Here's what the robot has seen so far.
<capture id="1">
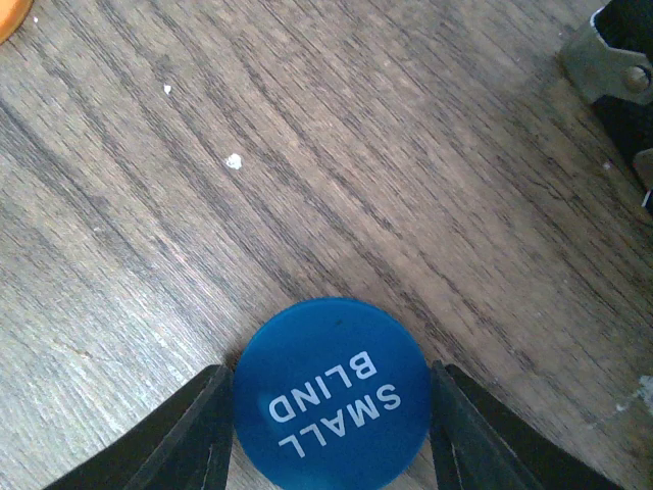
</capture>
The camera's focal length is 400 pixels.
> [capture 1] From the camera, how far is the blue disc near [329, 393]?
9.0 centimeters.
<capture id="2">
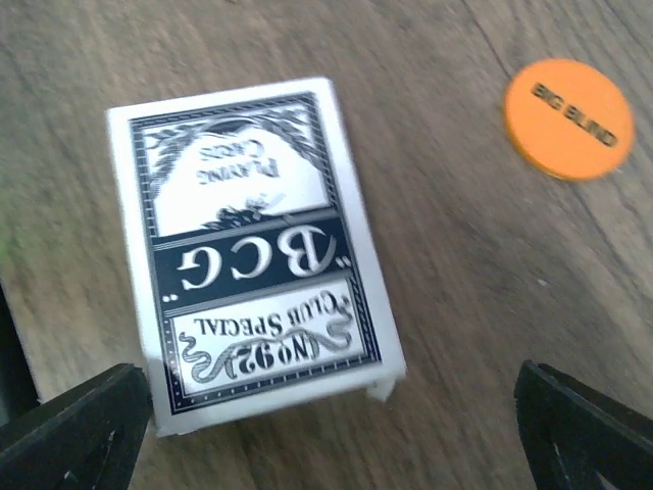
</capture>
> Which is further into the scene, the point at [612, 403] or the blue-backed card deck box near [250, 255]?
The blue-backed card deck box near [250, 255].
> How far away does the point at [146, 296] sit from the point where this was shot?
10.3 centimeters.
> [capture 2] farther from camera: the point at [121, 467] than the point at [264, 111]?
No.
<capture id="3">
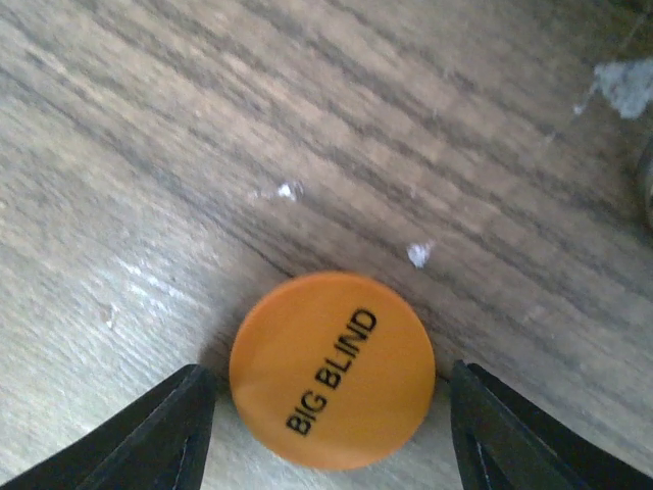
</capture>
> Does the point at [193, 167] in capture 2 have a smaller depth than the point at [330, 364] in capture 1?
No.
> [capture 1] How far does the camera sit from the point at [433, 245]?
9.8 centimeters.
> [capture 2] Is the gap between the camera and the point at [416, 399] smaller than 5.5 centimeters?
No.
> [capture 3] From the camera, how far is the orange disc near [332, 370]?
8.9 centimeters.
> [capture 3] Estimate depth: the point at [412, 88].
8.7 centimeters.
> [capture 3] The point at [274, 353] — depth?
8.8 centimeters.
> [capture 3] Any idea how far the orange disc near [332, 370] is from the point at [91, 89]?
8.2 centimeters.
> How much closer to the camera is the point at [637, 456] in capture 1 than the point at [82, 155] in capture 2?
2.9 centimeters.
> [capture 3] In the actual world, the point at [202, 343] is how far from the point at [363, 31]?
8.0 centimeters.
